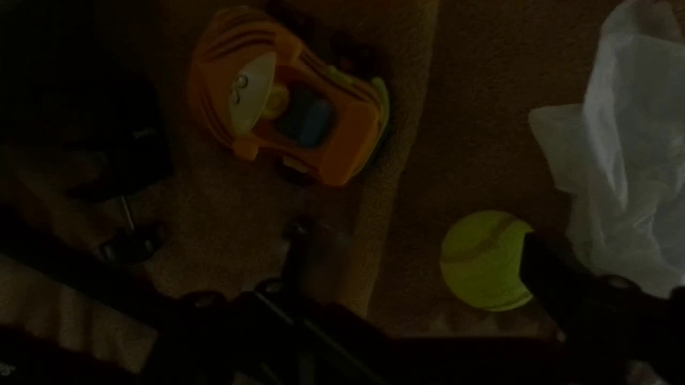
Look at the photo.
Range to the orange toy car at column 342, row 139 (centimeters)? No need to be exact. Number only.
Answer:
21
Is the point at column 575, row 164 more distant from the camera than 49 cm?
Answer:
no
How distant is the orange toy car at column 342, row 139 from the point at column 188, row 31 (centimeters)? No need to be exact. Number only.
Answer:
12
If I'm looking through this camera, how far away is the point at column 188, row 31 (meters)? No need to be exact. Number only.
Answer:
0.24
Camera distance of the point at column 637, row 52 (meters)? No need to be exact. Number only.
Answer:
0.20
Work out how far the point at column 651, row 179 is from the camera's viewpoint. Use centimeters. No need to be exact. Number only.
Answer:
21
